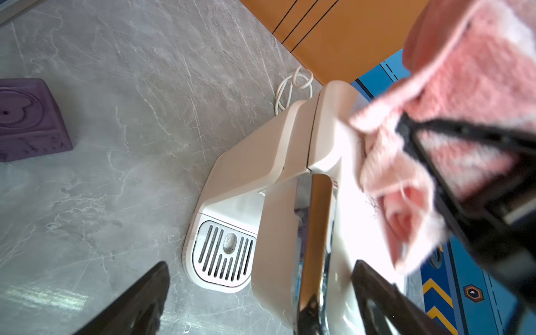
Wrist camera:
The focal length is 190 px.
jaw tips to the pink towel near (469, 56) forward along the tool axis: 40mm
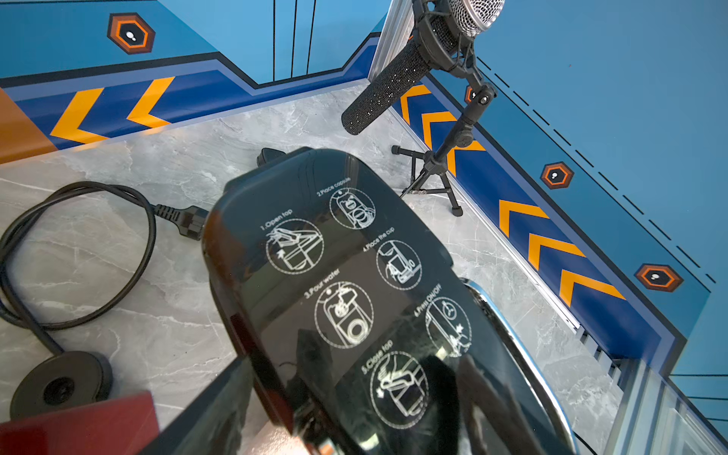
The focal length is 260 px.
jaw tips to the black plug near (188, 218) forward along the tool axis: 213mm
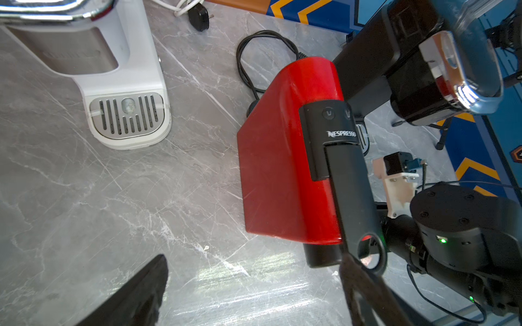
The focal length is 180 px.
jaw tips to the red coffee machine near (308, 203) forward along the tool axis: 69mm
